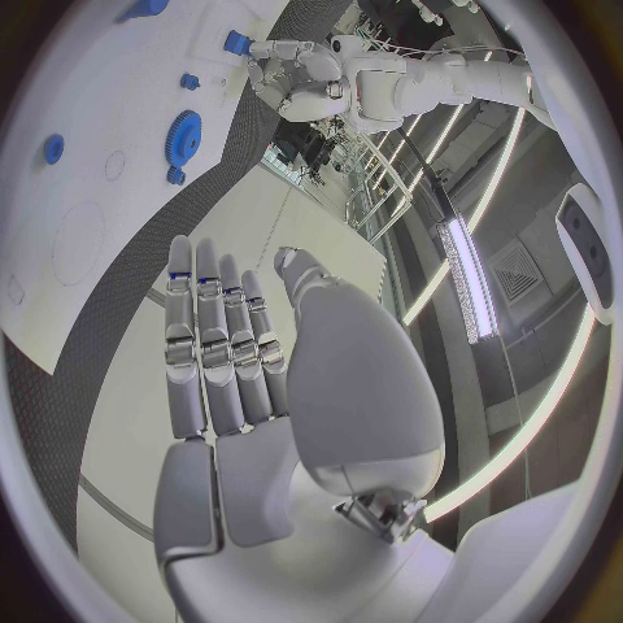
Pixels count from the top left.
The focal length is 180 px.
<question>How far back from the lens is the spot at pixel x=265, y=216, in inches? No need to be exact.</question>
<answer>37 inches</answer>
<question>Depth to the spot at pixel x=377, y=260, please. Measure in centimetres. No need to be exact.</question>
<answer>122 centimetres</answer>
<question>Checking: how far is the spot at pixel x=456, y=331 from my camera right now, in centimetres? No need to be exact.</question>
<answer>142 centimetres</answer>
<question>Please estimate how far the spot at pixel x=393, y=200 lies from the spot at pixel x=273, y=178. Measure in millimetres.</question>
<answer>2115 millimetres</answer>
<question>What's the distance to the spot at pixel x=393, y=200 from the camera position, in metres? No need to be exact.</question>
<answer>2.23 metres</answer>
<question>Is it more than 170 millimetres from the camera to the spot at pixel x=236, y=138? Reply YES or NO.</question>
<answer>YES</answer>
